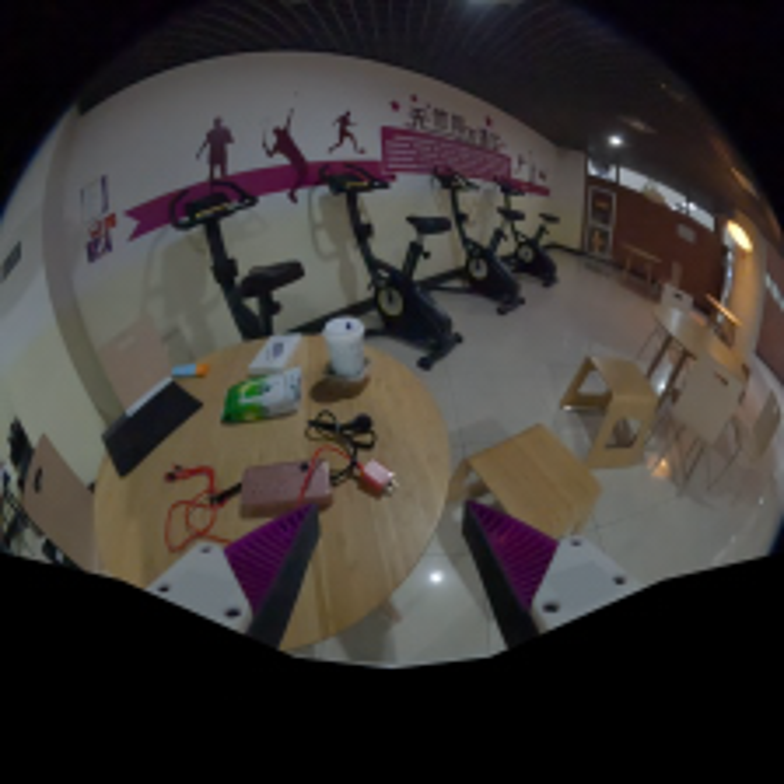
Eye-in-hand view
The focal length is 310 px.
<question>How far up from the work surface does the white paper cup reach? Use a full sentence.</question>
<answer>In this pose, the height of the white paper cup is 15.3 cm.</answer>
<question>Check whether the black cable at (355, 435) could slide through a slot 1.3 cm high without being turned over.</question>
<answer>No.</answer>
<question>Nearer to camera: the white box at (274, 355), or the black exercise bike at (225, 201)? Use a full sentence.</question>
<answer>Looking at the white box at (274, 355) and the black exercise bike at (225, 201), what sits nearer the lens is the white box.</answer>
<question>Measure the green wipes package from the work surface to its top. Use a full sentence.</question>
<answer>In this pose, the height of the green wipes package is 4.1 cm.</answer>
